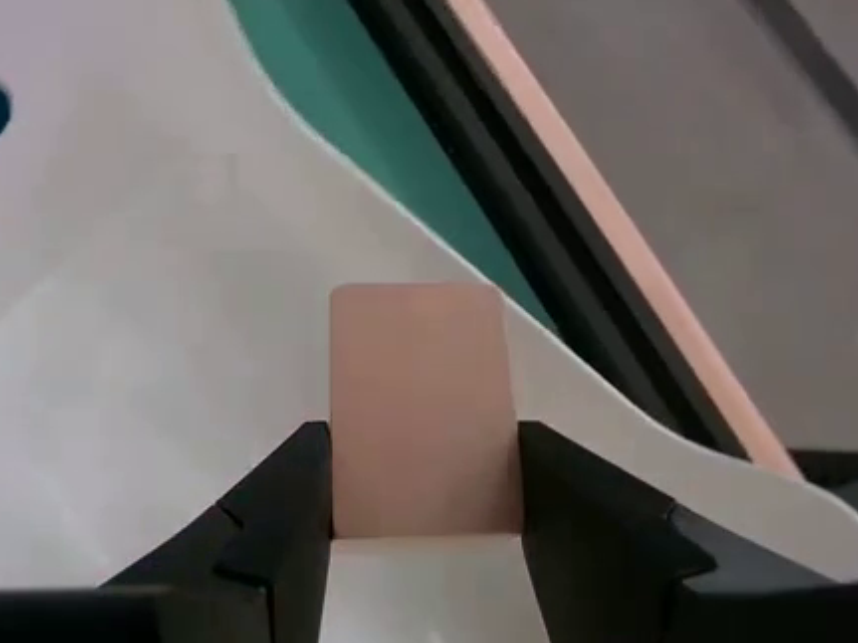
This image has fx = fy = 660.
I'd like to know the width of the pale tan block at pixel (421, 409). Tell me briefly.
3.0 centimetres, roughly.
Tell me how far into the scene the pale tan block at pixel (421, 409) sits, measured from the camera. Answer in a sentence.
That's 10.6 centimetres.
What size is the pale tan block at pixel (421, 409) along its longest edge? Tell me briefly.
4.3 centimetres or so.
